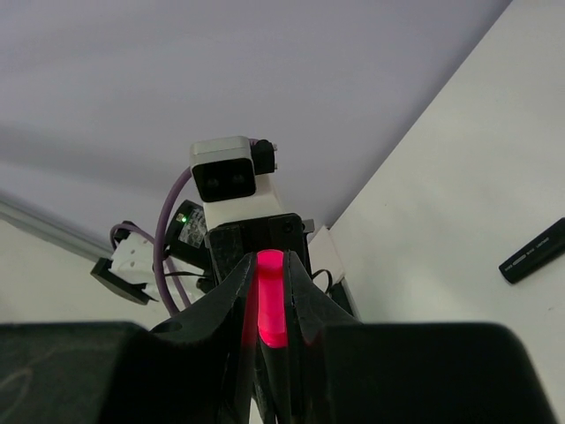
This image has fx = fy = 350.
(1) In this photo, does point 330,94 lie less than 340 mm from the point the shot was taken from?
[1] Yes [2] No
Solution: 2
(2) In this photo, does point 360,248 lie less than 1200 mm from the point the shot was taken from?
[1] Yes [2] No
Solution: 1
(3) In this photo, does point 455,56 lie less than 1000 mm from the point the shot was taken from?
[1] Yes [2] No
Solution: 1
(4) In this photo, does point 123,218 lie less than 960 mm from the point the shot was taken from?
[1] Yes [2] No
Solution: 1
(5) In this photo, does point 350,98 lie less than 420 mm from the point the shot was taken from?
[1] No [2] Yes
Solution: 1
